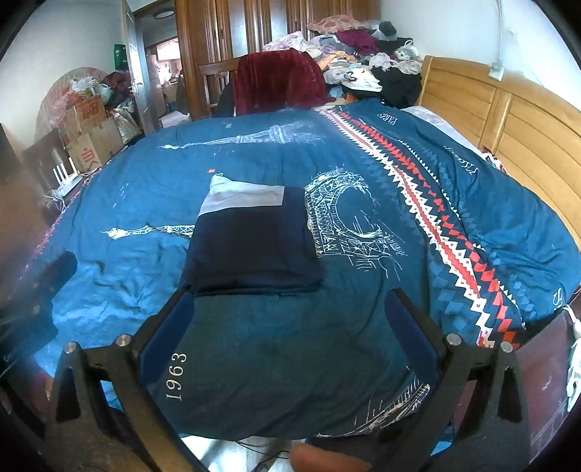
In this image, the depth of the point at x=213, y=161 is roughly 75.4 cm.
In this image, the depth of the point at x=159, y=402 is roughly 22.1 cm.
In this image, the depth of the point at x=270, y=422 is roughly 21.8 cm.
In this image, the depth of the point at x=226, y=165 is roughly 71.9 cm.
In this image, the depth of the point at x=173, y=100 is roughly 413.1 cm.
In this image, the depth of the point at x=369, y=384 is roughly 24.7 cm.
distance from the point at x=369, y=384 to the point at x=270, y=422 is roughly 14.7 cm
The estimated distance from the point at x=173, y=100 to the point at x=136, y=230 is 527.5 cm.
